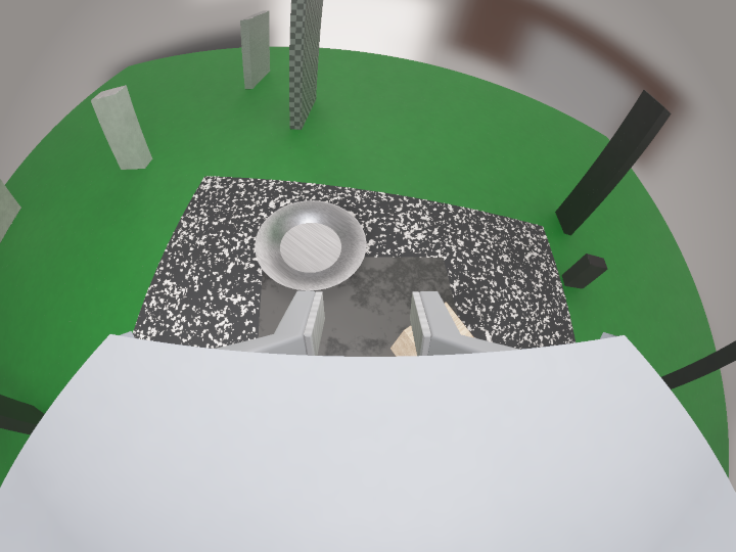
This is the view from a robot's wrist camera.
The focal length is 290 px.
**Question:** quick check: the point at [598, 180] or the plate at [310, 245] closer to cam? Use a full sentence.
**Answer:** In the comparison between the point at [598, 180] and the plate at [310, 245], the closer to the camera is the plate at [310, 245].

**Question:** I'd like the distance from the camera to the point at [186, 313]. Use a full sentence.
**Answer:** The distance between the camera and the point at [186, 313] comes out to 0.35 meters.

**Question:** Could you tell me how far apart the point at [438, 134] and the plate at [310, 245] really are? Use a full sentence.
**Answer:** Going straight from the point at [438, 134] to the plate at [310, 245] covers 2.25 meters.

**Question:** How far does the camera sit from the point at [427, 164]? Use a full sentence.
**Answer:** From the viewpoint of this photo, the point at [427, 164] is 1.96 meters away.

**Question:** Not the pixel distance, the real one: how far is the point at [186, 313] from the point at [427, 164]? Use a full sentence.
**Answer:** A string stretched from the point at [186, 313] to the point at [427, 164] would measure 1.96 meters.

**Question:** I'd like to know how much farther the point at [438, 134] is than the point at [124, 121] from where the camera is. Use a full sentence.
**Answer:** The point at [438, 134] is farther from the camera than the point at [124, 121] by 1.00 meters.

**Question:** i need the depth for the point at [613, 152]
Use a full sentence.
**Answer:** The distance from the camera to the point at [613, 152] is 1.29 meters.

